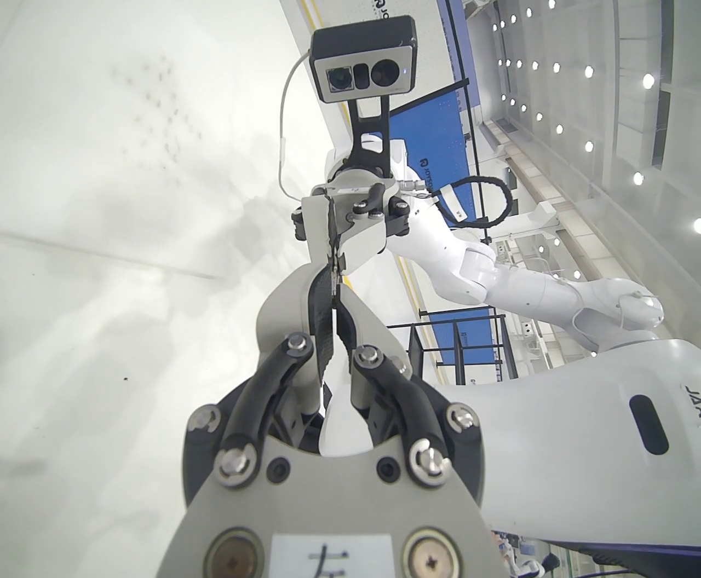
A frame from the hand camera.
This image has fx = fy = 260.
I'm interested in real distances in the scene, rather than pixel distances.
<question>How much is the distance from pixel (x=419, y=300) to pixel (x=251, y=161)?</question>
<answer>Roughly 434.9cm.</answer>
<question>From the camera's point of view, is pixel (x=602, y=146) or pixel (x=384, y=39) farther away?</question>
<answer>Pixel (x=602, y=146), it's more distant.</answer>
<question>Pixel (x=251, y=161) closer than 10cm to the lens? Return a boolean.</question>
<answer>False</answer>
<question>If I'm looking through this camera, how far away is pixel (x=365, y=66)?</question>
<answer>About 16.7cm.</answer>
